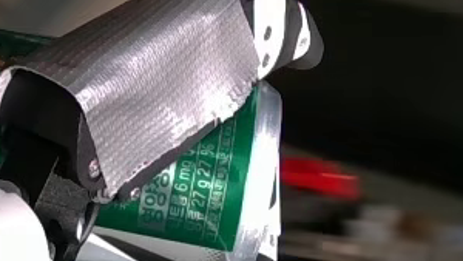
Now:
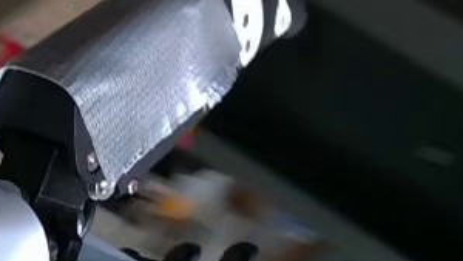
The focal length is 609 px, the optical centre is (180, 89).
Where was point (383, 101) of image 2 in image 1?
out of view
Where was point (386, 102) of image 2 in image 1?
out of view
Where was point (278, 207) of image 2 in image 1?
[449, 222]
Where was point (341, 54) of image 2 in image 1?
out of view
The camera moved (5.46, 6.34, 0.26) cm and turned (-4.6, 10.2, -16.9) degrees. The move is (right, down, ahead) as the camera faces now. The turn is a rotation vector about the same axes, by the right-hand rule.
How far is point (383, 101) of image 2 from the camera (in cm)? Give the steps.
Match in image 1: out of view, so can't triangulate
Depth by eye ≈ 256.6 cm
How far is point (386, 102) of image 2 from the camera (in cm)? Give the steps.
Match in image 1: out of view, so can't triangulate
Depth by eye ≈ 256.3 cm
